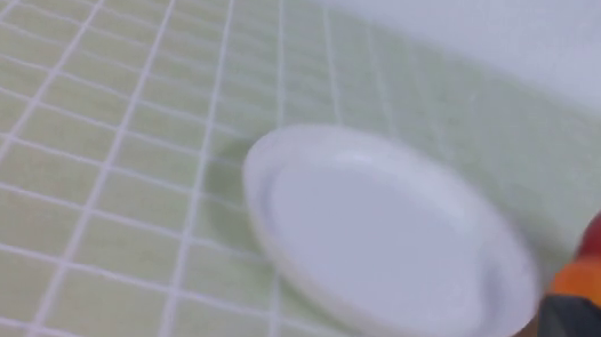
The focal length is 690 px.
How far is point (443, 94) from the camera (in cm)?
66.7
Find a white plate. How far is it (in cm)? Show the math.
Pixel: (379, 235)
Edge pixels: (245, 167), (530, 317)
Apparent size = √((530 − 245)² + (317 − 167)²) = 322 px
Real size ≈ 17.9 cm
Distance from the camera = focal length × real size ÷ apparent size = 690 × 17.9 ÷ 322 = 38.4 cm
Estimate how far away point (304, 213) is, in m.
0.401
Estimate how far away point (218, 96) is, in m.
0.480
